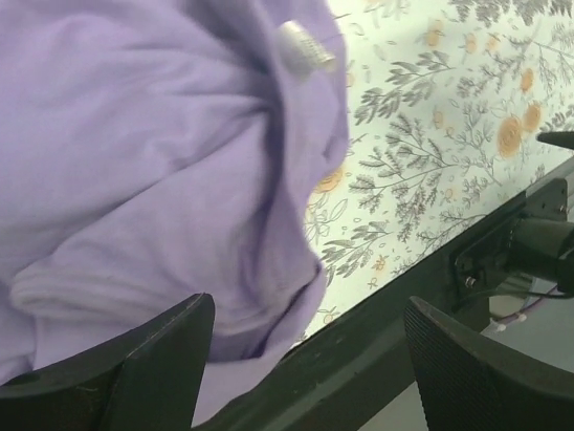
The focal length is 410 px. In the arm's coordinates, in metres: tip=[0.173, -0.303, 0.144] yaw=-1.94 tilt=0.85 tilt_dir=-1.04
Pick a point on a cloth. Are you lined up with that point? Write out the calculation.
Cloth: at (157, 147)
Spot straight below the gripper: (261, 281)
Gap right in the picture ≈ -0.034 m
Gap up in the picture ≈ 0.055 m
Picture right, in the arm's axes = (cos(yaw), sin(yaw)) = (cos(-1.94), sin(-1.94)) = (-0.361, -0.933)
Picture up, in the arm's axes = (-sin(yaw), cos(yaw)) = (0.933, -0.361)
Move = gap right × picture right + gap up × picture up = -0.034 × (-0.361, -0.933) + 0.055 × (0.933, -0.361) = (0.064, 0.012) m
New position = tip + move = (0.173, -0.303) + (0.064, 0.012) = (0.237, -0.291) m
Length of the move = √(0.064² + 0.012²) = 0.065 m
Lined up (within 0.02 m)? 0.065 ≥ 0.02, so no
